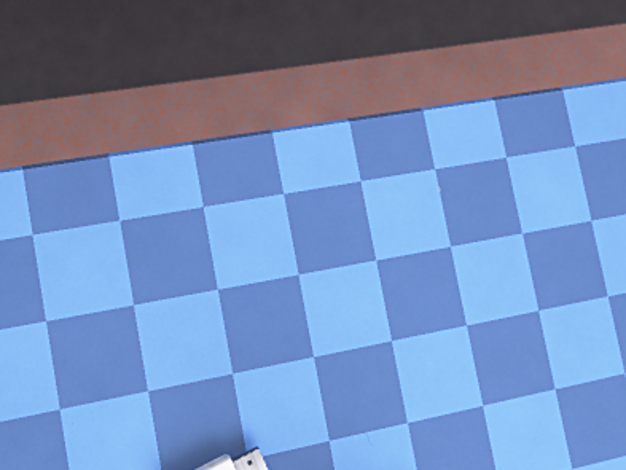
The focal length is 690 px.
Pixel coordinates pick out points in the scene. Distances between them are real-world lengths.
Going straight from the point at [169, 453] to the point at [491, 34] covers 120.0cm.
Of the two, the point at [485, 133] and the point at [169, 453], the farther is the point at [485, 133].
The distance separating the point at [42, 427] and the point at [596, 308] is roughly 24.6cm.
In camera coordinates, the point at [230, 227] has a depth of 28.8cm.
